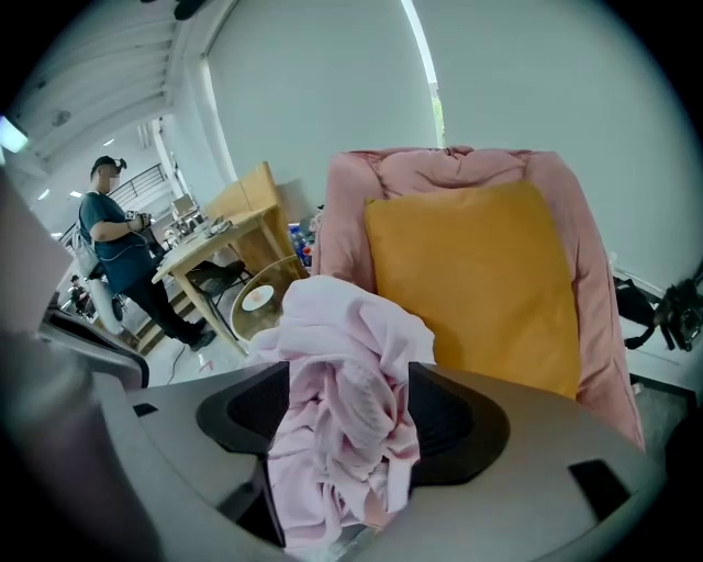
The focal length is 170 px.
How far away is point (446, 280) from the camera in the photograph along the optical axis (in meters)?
0.217

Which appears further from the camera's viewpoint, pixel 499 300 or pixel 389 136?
pixel 389 136

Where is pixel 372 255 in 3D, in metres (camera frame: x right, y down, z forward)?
(0.044, -0.050, 0.313)

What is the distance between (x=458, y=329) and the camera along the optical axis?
196 millimetres

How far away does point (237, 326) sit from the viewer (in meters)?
0.581

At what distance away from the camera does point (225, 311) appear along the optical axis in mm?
1352

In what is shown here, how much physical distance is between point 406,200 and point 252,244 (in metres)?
1.405

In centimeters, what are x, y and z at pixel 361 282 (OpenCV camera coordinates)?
(2.3, 0.2, 32.2)

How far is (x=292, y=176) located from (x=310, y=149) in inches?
9.53

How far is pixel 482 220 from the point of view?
0.719 ft

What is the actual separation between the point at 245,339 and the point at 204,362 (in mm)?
983

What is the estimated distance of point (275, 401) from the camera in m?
0.067

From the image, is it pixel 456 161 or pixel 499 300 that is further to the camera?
pixel 456 161

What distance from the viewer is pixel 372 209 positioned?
31.0 cm

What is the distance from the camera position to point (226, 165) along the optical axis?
1.203 metres

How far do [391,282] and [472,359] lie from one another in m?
0.163

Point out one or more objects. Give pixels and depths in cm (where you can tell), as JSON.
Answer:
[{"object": "person", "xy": [109, 236]}, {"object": "wooden desk", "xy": [237, 225], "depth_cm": 75.9}, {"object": "cloth", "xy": [341, 373]}]

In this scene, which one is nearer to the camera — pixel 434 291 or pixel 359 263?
pixel 434 291
